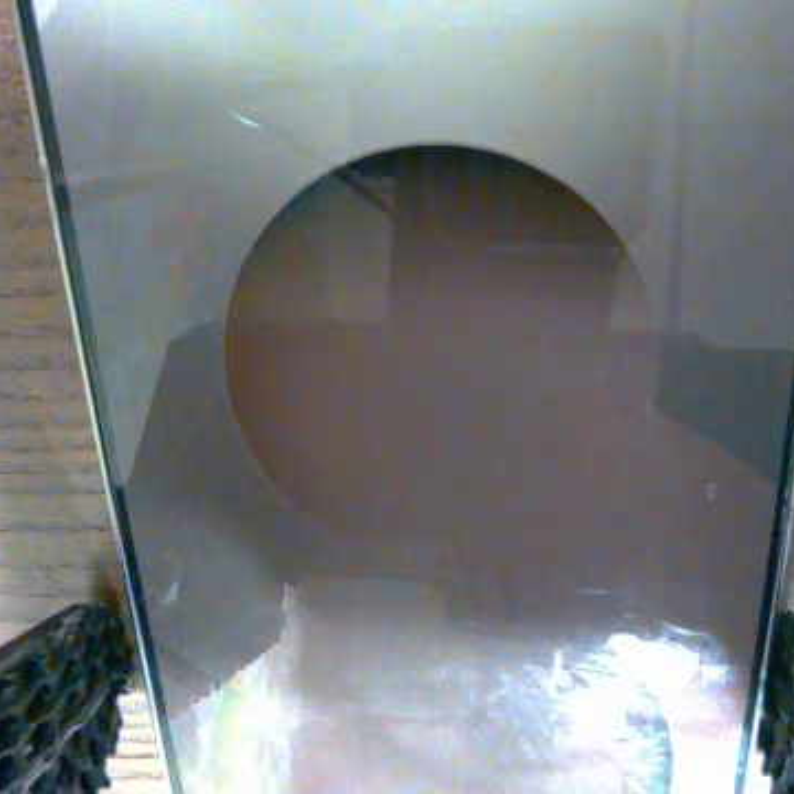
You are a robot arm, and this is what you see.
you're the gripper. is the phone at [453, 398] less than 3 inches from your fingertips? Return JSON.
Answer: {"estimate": true}
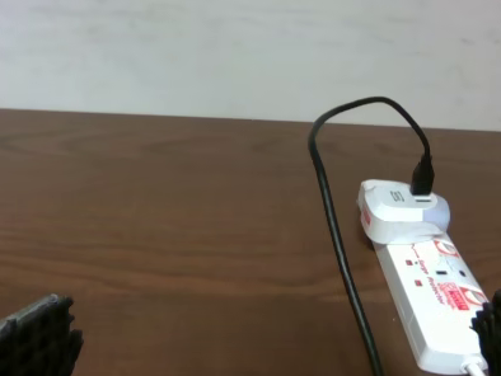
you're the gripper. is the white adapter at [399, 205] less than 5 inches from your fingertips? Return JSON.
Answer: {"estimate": false}
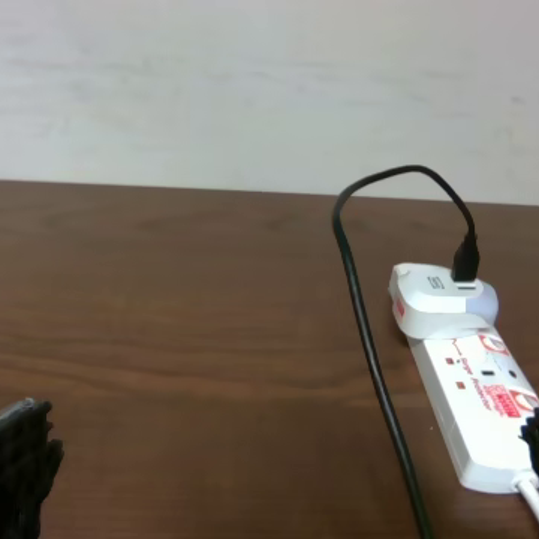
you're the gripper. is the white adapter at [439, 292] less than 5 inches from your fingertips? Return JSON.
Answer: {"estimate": false}
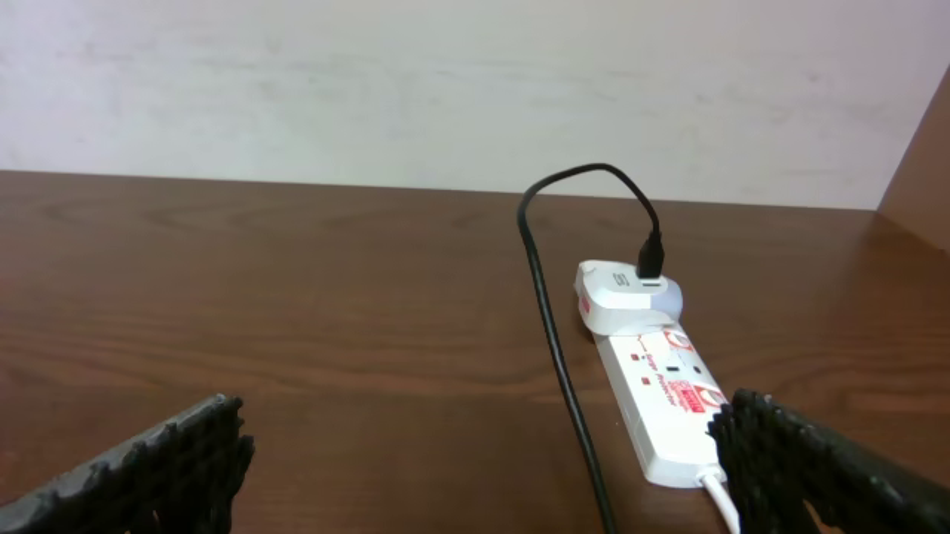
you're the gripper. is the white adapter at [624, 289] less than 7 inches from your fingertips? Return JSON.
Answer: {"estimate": false}
